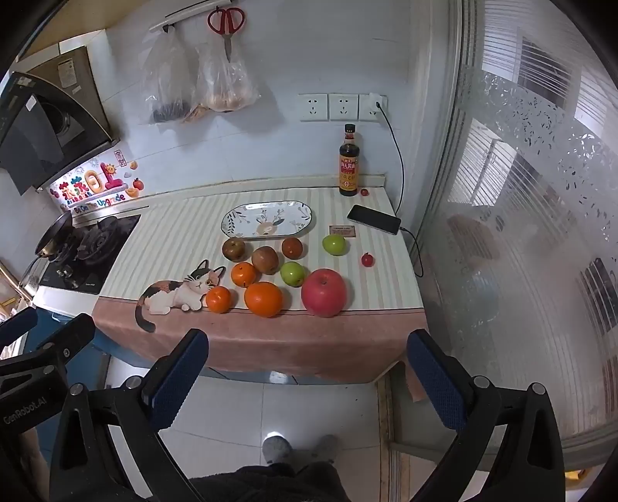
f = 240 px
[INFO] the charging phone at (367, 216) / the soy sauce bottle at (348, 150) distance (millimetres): 209
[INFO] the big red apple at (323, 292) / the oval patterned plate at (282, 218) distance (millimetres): 322
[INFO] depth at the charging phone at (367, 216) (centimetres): 70.2
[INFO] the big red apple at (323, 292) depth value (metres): 0.480
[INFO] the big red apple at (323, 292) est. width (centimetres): 9.4
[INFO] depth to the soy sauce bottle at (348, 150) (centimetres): 65.9
